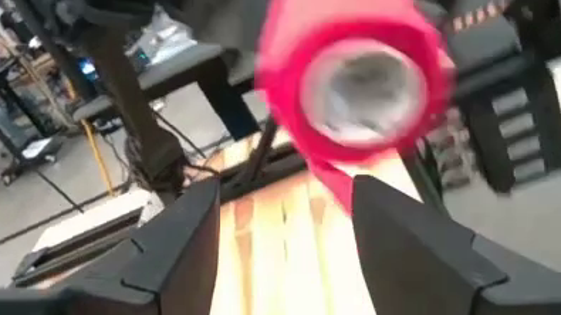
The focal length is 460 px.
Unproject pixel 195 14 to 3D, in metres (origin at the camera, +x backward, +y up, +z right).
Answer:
(-0.205, 0.066, -0.039)

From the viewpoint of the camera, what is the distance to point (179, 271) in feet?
0.215

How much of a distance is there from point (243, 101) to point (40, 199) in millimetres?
3093

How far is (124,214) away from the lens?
882 mm

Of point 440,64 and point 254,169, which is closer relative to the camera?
point 440,64

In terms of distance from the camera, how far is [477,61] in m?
0.717

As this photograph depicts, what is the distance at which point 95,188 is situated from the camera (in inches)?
128.20

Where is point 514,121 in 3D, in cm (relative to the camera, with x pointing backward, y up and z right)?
(-69.3, 5.4, 34.0)

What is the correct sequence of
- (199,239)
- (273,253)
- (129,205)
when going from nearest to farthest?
(199,239) < (273,253) < (129,205)

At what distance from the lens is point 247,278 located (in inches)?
24.19

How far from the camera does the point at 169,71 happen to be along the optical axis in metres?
1.077

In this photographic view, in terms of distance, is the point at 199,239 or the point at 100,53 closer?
the point at 199,239

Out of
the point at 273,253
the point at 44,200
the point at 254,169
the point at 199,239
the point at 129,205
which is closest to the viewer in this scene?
the point at 199,239

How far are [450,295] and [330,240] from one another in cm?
54.0

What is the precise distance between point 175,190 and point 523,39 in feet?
1.909

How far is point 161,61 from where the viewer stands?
45.33 inches

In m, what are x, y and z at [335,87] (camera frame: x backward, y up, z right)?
(-0.114, 0.017, 0.013)

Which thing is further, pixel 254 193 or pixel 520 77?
pixel 254 193

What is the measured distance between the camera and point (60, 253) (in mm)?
880

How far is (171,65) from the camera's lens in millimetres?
1079

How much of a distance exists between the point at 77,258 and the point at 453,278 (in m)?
0.879

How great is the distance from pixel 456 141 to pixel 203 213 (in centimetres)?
71.3

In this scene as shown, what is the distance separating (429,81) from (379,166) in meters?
0.574
